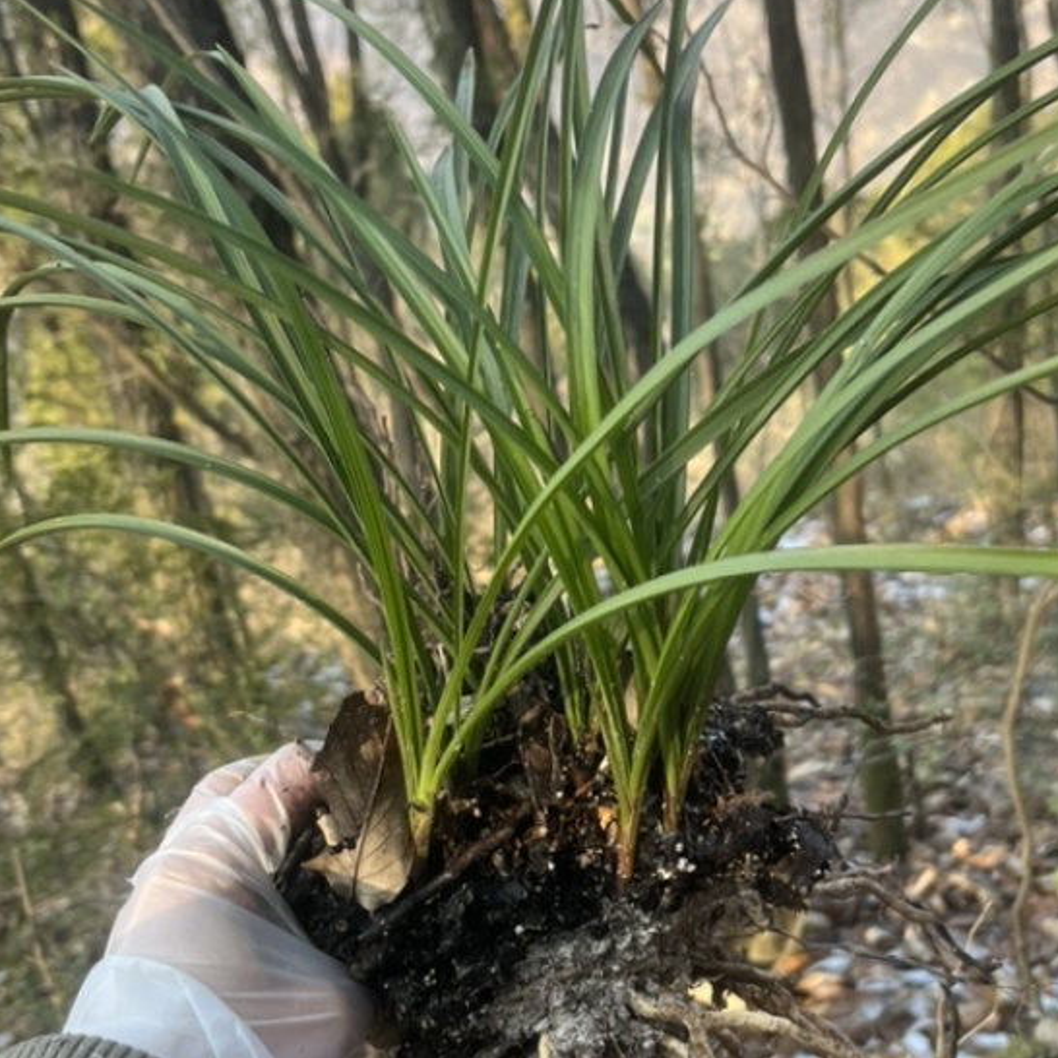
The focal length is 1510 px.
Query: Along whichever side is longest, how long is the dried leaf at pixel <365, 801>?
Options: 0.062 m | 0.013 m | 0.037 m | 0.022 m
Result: 0.062 m
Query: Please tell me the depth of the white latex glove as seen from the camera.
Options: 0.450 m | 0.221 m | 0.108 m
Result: 0.450 m
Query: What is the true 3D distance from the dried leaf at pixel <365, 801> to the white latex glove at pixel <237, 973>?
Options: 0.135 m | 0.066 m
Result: 0.066 m
